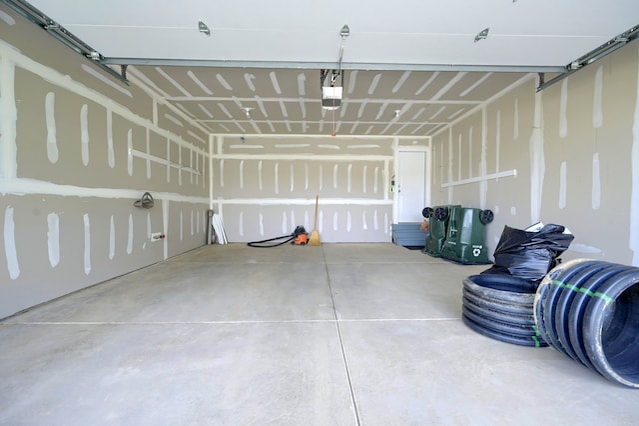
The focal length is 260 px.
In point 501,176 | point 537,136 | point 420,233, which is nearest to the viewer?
point 537,136

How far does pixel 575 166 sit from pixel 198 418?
4.30m

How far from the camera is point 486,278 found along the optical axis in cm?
243

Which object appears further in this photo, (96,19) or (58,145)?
(58,145)

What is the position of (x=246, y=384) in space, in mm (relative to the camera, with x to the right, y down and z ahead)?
(-401, 936, 1428)

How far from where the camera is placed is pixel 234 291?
3.01m

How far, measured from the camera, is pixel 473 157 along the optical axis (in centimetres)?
510

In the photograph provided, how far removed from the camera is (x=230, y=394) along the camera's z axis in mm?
1353

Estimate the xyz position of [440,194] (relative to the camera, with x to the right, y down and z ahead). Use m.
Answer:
(2.98, -0.45, 6.42)

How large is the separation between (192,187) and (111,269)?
271 centimetres

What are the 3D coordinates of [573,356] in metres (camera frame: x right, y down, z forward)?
(1.49, 0.84, 1.54)

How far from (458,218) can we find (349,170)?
124 inches

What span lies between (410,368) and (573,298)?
101 centimetres

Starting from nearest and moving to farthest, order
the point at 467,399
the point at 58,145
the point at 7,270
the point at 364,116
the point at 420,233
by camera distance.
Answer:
the point at 467,399
the point at 7,270
the point at 58,145
the point at 364,116
the point at 420,233

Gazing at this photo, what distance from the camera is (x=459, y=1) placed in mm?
2027

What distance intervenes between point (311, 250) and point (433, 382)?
454 centimetres

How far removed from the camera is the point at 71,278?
281cm

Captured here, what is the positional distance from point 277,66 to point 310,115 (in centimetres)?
238

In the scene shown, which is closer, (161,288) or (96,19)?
(96,19)

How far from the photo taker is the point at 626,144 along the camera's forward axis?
255 cm

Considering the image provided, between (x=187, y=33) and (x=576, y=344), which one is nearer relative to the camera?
(x=576, y=344)

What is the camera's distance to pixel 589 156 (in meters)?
2.91

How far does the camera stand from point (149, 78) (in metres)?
3.77
